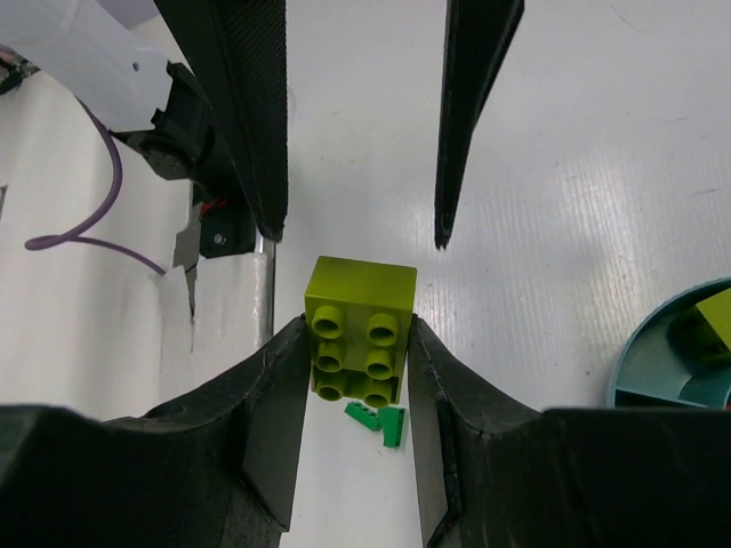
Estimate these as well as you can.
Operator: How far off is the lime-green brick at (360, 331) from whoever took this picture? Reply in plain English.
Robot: That's 13.3 cm.
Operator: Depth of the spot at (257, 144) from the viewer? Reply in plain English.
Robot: Roughly 11.3 cm.
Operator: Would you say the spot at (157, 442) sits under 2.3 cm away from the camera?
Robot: No.
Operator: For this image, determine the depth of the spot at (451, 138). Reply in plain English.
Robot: 10.4 cm from the camera.
